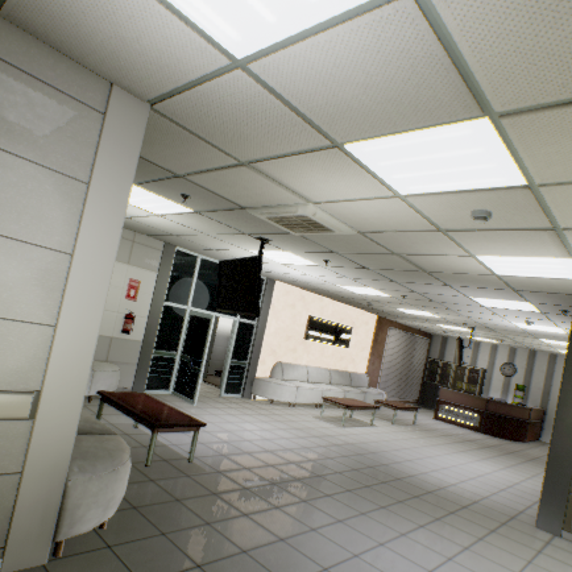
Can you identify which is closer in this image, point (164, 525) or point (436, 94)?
point (436, 94)

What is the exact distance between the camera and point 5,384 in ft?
8.04

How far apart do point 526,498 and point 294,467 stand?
427 centimetres

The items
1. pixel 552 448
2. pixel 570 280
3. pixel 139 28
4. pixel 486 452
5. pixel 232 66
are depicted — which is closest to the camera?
pixel 139 28

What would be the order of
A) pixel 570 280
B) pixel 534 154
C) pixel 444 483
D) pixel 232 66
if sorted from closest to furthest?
pixel 232 66, pixel 534 154, pixel 570 280, pixel 444 483

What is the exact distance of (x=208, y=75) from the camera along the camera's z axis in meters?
2.57

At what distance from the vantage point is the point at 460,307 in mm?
9817

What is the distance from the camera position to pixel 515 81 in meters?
2.17

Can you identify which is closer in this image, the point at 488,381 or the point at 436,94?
the point at 436,94

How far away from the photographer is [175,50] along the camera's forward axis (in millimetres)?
2367

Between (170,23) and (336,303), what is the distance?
39.7 feet

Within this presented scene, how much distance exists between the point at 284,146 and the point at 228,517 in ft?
11.4

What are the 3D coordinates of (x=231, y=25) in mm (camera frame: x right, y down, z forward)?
(-275, -1253, 2105)

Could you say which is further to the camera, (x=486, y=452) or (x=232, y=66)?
(x=486, y=452)

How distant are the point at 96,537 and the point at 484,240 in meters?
4.61

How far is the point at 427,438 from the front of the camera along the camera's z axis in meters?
11.2

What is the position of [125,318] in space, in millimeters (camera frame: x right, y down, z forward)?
(-3244, 667, 8214)

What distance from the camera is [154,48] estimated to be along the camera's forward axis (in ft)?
7.79

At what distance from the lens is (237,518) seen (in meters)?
4.03

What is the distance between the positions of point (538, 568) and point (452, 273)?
3752 mm

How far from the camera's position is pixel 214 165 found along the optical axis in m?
3.97

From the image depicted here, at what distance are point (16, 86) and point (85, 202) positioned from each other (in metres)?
0.74

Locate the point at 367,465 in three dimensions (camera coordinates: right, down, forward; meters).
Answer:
(1.35, 3.07, 7.12)
